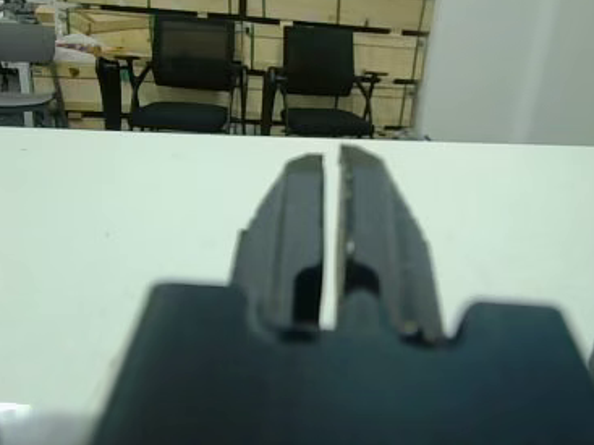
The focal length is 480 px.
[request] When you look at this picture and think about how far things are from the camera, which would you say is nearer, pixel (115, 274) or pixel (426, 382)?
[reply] pixel (426, 382)
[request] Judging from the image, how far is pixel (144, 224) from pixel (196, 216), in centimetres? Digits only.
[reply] 4.2
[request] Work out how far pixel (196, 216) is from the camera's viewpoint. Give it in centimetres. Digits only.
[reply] 40.2
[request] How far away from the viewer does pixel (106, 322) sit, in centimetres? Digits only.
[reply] 26.0
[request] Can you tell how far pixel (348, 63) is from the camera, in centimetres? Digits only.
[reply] 275.3
